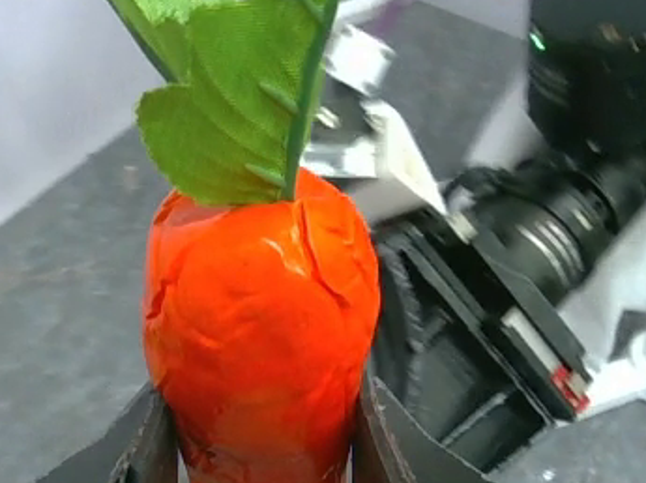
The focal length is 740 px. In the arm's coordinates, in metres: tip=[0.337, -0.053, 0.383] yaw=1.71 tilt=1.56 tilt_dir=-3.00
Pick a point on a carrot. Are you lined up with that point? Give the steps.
Carrot: pixel (259, 291)
Where the gripper would land if lowered vertically: (268, 395)
Error right in the picture ≈ 0.000 m
Error up in the picture ≈ -0.009 m, after correcting for the viewing angle (in raw pixels, the point is above the landing spot)
Picture right, in the arm's axes = (cos(yaw), sin(yaw)) = (cos(1.71), sin(1.71)) = (-0.139, 0.990)
Picture up, in the arm's axes = (-sin(yaw), cos(yaw)) = (-0.990, -0.139)
Move = error right · picture right + error up · picture up = 0.000 · (-0.139, 0.990) + (-0.009) · (-0.990, -0.139) = (0.009, 0.001) m
Goal = tip + move = (0.337, -0.053) + (0.009, 0.001) = (0.346, -0.052) m
Distance to move = √(0.009² + 0.001²) = 0.009 m
Lined up (within 0.02 m)? 0.009 < 0.02, so yes
